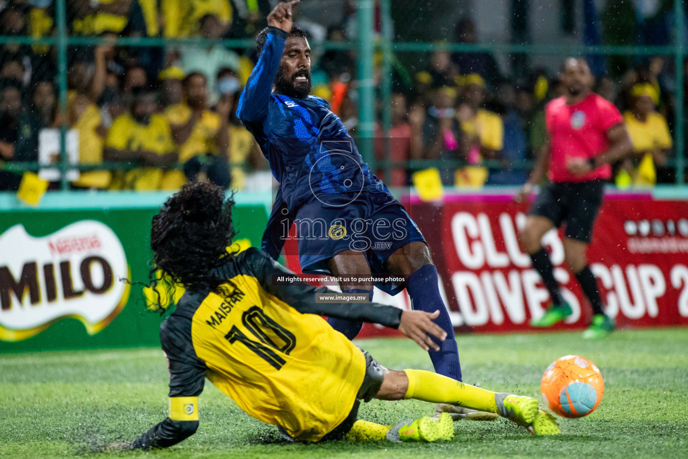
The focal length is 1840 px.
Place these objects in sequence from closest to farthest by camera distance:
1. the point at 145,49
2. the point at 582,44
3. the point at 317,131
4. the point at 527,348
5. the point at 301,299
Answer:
the point at 301,299 < the point at 317,131 < the point at 527,348 < the point at 145,49 < the point at 582,44

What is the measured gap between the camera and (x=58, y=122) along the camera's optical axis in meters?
15.8

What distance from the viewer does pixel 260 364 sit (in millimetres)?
6541

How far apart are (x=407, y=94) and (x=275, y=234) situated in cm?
1047

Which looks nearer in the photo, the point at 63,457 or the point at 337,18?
the point at 63,457

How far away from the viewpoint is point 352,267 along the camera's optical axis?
7.86 meters

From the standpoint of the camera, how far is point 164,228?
6526 mm

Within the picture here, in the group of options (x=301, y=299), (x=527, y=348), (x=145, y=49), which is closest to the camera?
(x=301, y=299)

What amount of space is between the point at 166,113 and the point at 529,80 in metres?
4.79

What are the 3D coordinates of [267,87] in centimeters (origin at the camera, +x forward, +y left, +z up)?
(787, 33, 61)

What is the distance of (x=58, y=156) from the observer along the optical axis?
15.9m

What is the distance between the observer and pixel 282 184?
27.5 ft

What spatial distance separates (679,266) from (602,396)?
949 centimetres

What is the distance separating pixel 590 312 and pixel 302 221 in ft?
31.1

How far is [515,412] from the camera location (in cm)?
697

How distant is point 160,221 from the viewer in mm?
6577

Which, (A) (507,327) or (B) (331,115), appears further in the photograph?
(A) (507,327)

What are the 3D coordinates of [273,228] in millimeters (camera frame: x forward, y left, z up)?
(8359, 319, 5)

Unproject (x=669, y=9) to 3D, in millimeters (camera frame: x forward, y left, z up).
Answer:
(20541, -3624, 2451)

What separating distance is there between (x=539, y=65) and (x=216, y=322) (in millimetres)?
14377

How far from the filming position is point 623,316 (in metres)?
17.1

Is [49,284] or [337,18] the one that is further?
[337,18]

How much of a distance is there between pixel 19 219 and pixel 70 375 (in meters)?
2.93
